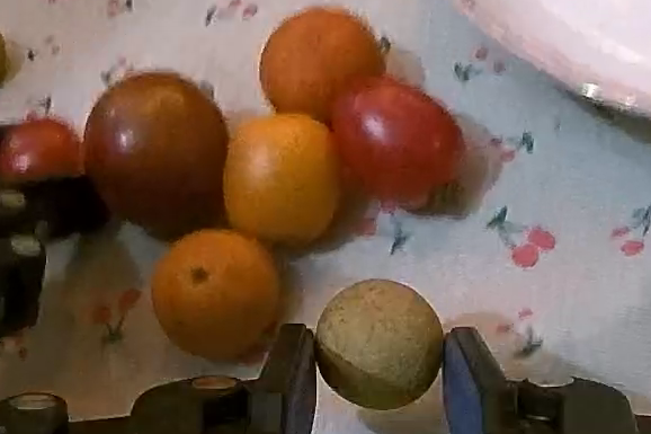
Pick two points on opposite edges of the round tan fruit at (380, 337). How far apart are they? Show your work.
Physical span: about 2.2 cm
Edges: (380, 280), (380, 410)
Apparent span = 410 - 280 = 130 px
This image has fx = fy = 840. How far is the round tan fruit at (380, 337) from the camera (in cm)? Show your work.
Depth = focal length * physical span / apparent span = 840 * 2.2 / 130 = 14.2 cm
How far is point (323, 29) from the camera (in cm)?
22.1
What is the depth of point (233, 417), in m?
0.097
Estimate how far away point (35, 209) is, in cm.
19.2
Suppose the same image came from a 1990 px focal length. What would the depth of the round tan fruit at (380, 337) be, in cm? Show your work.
Depth = focal length * physical span / apparent span = 1990 * 2.2 / 130 = 33.7 cm
